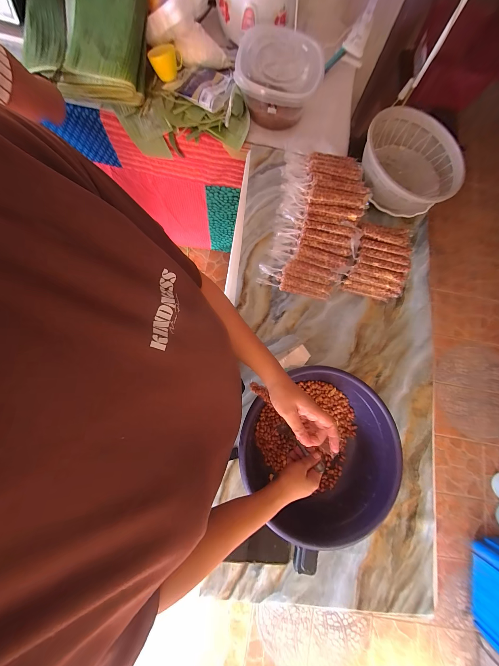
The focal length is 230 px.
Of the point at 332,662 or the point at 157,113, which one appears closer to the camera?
the point at 157,113

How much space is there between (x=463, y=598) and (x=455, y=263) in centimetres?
176.2

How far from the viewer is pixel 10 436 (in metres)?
0.11

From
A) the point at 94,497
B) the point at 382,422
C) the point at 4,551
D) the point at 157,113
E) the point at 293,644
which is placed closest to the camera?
the point at 4,551

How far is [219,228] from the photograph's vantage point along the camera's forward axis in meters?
1.16

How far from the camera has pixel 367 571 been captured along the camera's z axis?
51.5 cm

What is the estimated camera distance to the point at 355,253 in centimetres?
60.0

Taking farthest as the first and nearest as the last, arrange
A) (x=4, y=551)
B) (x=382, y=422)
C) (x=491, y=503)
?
(x=491, y=503), (x=382, y=422), (x=4, y=551)

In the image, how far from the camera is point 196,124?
0.72m

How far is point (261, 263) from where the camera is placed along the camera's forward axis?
635mm

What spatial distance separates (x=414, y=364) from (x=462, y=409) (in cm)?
107.5

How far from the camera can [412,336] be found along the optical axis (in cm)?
63.2

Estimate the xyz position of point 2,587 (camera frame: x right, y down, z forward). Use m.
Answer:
(-0.116, 0.120, 0.107)

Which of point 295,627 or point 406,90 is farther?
point 295,627

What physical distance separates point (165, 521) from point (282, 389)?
23.2cm

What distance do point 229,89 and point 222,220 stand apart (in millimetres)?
452

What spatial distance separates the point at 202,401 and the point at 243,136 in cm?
86.0

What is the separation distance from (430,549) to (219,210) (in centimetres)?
130.9

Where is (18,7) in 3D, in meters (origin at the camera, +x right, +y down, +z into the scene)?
(-0.677, -0.956, 0.669)

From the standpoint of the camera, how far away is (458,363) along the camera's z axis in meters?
1.33

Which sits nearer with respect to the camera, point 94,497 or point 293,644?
point 94,497

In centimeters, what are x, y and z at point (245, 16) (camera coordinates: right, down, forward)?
(-1.1, -93.4, 67.2)

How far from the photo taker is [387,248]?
59.8 cm
